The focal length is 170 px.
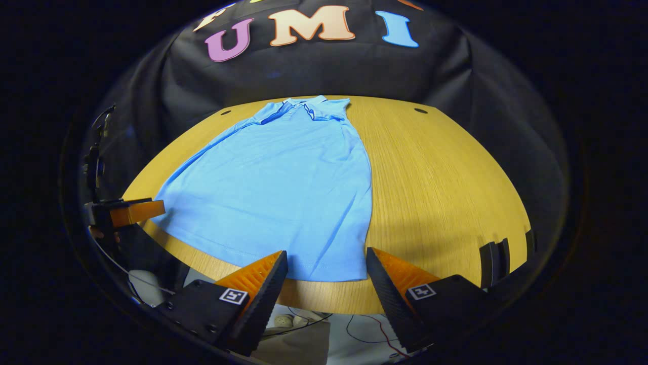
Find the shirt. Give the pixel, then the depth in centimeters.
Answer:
(283, 192), 20.0 centimeters

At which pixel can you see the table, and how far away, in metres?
(445, 172), 0.218 metres

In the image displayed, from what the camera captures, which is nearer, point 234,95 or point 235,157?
point 235,157

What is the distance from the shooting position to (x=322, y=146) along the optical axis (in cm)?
27.7

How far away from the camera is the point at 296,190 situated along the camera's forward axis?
0.665 feet

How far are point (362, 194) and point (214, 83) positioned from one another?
3.012 ft

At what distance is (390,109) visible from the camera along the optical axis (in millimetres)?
463

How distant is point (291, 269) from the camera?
133mm

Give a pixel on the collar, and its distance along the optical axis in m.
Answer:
(319, 99), 0.500 m

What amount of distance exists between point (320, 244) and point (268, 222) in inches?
2.55

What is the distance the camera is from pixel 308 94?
617 mm

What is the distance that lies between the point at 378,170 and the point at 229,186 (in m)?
0.222

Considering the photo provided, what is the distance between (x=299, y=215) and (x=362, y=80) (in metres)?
0.693

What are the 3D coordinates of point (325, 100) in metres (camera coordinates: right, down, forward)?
(0.004, -0.348, 0.504)

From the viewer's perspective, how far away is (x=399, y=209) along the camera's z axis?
176mm

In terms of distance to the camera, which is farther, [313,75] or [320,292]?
[313,75]

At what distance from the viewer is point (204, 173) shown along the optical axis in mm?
238

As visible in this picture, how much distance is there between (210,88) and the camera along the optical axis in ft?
1.740

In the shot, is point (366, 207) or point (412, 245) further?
point (366, 207)

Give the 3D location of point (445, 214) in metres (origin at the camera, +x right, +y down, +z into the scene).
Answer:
(0.155, 0.039, 0.162)
